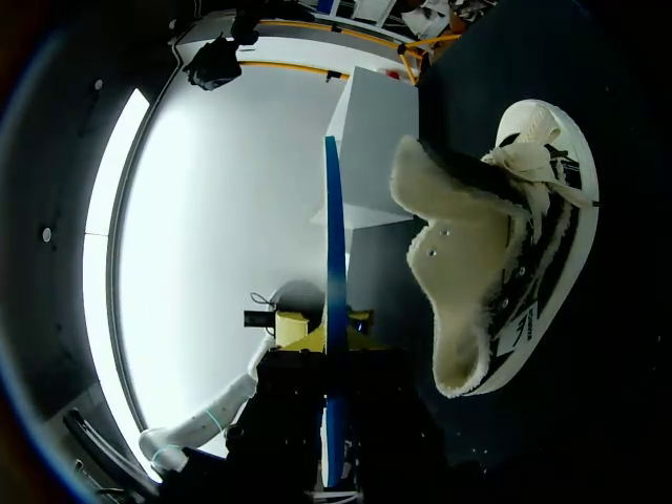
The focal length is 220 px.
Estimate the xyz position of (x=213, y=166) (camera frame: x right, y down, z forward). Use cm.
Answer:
(-91.7, -61.6, 137.6)

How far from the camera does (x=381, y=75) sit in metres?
0.333

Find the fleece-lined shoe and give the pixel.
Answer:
(494, 273)

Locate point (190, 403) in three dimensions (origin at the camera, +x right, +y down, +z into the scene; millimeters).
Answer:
(-1274, 1334, 1248)

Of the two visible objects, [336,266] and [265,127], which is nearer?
[336,266]

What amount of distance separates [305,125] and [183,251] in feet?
4.338

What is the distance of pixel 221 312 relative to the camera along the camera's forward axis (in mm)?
1392

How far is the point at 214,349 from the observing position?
4.461 feet

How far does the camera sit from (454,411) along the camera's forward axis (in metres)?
0.175

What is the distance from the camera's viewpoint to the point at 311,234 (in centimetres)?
154.4

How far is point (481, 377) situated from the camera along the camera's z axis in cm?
11.2

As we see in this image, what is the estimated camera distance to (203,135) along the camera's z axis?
1345 mm

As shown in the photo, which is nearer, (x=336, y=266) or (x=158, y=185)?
(x=336, y=266)

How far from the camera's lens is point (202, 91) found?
1323 millimetres

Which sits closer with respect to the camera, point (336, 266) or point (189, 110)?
point (336, 266)

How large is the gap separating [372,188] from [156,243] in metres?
1.699

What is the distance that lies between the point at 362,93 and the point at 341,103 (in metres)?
0.165

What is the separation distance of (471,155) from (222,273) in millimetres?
1560
